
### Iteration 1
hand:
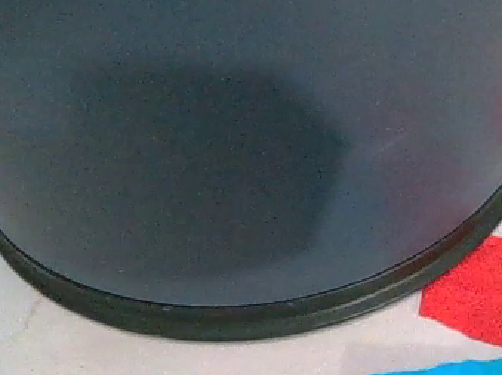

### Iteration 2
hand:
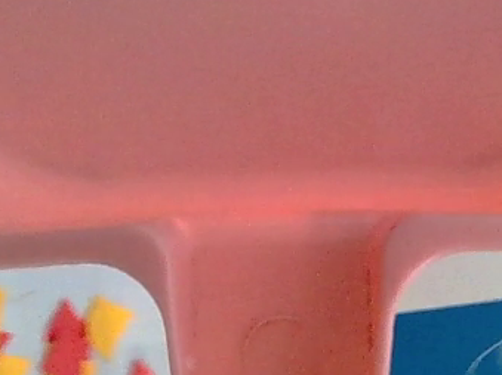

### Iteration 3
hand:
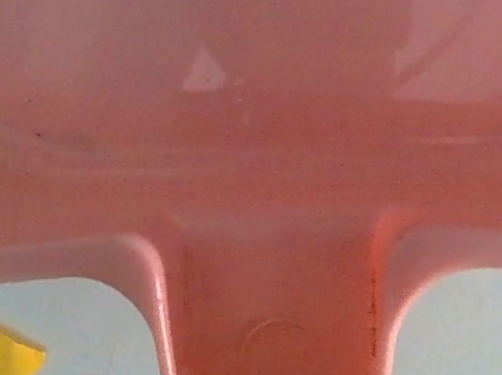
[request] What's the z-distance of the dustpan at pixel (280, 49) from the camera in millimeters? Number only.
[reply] 91
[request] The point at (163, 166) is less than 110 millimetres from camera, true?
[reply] yes
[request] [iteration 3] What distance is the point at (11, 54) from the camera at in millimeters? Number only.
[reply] 92
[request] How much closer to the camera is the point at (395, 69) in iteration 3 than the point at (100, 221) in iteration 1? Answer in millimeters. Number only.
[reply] 59
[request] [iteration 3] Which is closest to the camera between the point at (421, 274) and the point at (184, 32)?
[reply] point at (421, 274)
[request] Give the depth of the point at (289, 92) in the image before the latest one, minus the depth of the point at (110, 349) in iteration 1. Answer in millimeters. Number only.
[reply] -85
